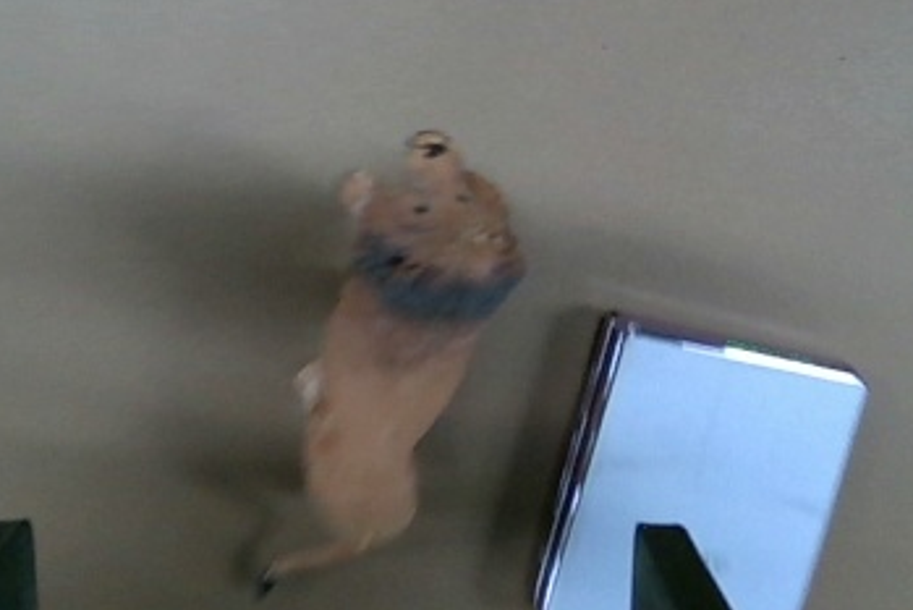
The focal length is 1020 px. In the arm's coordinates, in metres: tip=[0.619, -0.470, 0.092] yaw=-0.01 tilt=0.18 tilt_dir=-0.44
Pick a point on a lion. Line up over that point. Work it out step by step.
Lion: at (435, 250)
Going straight down, the gripper lands at: (310, 406)
Offset right in the image: about 0.024 m
Offset up in the image: about 0.040 m
Image right, in the arm's axes = (cos(yaw), sin(yaw)) = (cos(-0.01), sin(-0.01)) = (1.000, -0.010)
Image up, in the arm's axes = (-sin(yaw), cos(yaw)) = (0.010, 1.000)
Move = offset right * image right + offset up * image up = 0.024 * (1.000, -0.010) + 0.040 * (0.010, 1.000) = (0.024, 0.040) m
New position = tip + move = (0.619, -0.470) + (0.024, 0.040) = (0.643, -0.430) m
Distance to move = sqrt(0.024^2 + 0.040^2) = 0.047 m
Already lined up (within 0.02 m)? 0.047 >= 0.02, so no
